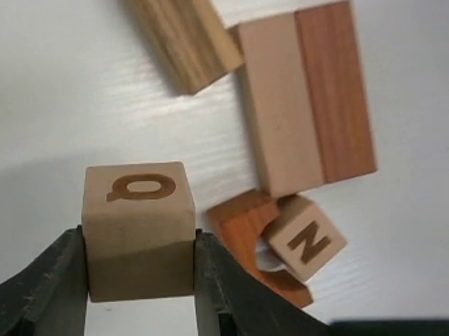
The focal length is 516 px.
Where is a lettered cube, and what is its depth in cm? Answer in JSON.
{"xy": [138, 208], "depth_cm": 13.5}
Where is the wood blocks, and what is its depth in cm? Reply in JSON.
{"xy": [304, 100], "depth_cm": 25.8}
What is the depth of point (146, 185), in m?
0.146
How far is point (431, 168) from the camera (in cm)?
28.8
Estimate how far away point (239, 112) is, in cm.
26.8
